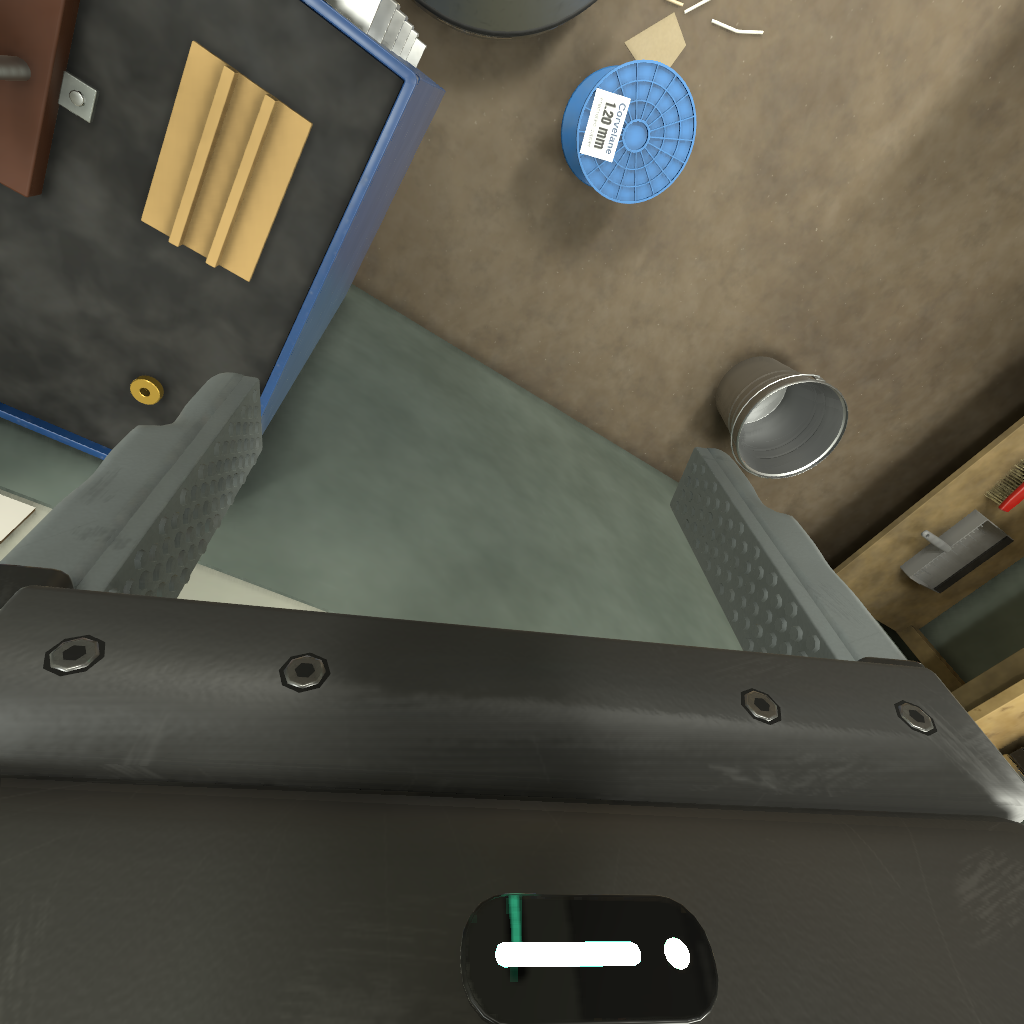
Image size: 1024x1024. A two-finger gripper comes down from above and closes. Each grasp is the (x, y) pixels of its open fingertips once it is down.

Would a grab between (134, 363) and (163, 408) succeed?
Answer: Yes

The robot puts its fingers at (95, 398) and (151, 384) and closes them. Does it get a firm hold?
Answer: No

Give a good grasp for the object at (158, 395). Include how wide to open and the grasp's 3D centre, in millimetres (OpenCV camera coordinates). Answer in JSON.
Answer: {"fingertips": [[127, 367], [172, 404]], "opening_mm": 48, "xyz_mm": [-351, -122, 560]}

